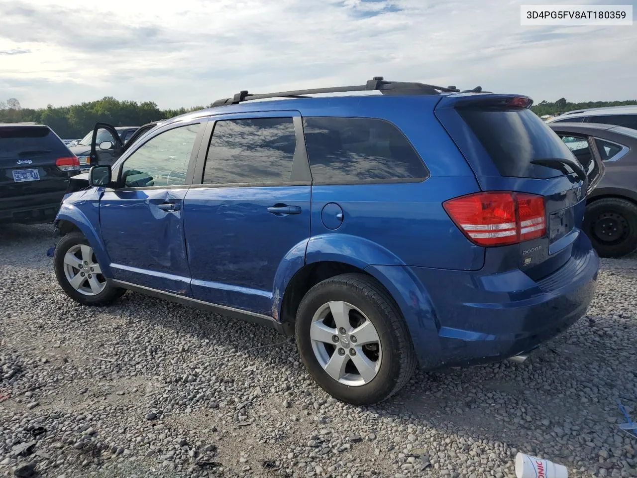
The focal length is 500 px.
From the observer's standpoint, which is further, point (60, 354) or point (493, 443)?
point (60, 354)

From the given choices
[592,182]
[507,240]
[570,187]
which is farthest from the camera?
[592,182]

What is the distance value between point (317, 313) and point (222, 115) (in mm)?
1666

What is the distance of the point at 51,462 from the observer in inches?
101

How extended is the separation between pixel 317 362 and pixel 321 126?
4.79 ft

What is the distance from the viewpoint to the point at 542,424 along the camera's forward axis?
2736 mm

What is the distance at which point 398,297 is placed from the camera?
8.77 ft

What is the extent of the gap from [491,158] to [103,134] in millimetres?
14815

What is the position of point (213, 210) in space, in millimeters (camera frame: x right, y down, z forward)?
(-731, -200, 3477)

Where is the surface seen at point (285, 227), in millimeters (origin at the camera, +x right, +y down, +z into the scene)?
(-203, -70, 3100)

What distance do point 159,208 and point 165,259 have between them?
0.40m

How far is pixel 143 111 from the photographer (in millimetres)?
47625

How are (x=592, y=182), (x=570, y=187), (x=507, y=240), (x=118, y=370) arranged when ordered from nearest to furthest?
(x=507, y=240)
(x=570, y=187)
(x=118, y=370)
(x=592, y=182)

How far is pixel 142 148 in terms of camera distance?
421 cm

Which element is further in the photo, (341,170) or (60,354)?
(60,354)

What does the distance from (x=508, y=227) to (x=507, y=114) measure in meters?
0.79

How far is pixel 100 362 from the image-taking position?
12.1 feet

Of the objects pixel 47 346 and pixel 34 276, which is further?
pixel 34 276

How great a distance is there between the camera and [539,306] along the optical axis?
255 cm

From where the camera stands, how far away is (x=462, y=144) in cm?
258

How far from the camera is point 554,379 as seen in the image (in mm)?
3184

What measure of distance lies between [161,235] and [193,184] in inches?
20.6

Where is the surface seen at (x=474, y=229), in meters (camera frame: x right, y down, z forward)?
(0.77, -0.05, 2.45)
